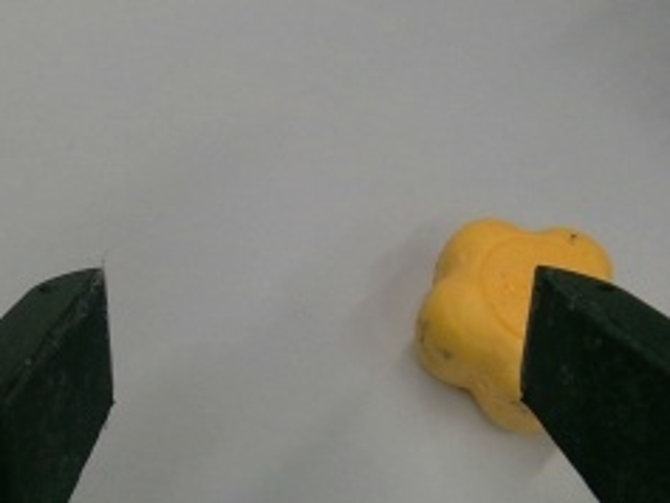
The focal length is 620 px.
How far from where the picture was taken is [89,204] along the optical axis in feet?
0.734

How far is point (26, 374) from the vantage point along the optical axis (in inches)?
2.61

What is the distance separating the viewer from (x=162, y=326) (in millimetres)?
198

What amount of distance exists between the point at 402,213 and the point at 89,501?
0.149 meters

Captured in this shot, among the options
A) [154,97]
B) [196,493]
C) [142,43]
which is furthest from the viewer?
[142,43]

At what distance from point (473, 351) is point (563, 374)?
82mm

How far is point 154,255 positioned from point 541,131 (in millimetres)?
173

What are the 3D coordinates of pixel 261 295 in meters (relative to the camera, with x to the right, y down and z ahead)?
(-0.026, 0.015, 0.211)

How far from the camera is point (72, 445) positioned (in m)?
0.078

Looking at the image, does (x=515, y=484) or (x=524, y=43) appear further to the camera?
(x=524, y=43)

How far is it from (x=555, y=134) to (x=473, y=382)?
0.139 m

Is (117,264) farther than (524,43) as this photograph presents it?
No

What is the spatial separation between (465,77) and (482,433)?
17.0 cm

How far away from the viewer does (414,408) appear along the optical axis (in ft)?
0.636

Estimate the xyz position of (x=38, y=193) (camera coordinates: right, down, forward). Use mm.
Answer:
(-114, -22, 224)

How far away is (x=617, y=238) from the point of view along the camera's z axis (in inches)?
9.70

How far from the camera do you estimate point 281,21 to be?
304mm

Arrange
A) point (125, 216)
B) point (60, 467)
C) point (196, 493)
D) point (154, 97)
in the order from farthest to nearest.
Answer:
point (154, 97) → point (125, 216) → point (196, 493) → point (60, 467)

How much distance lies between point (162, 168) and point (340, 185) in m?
0.071

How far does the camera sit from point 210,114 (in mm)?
260

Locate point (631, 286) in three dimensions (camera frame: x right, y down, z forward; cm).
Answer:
(10.5, 1.3, 23.4)

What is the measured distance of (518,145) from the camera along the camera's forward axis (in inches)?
10.64

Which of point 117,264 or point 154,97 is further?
point 154,97
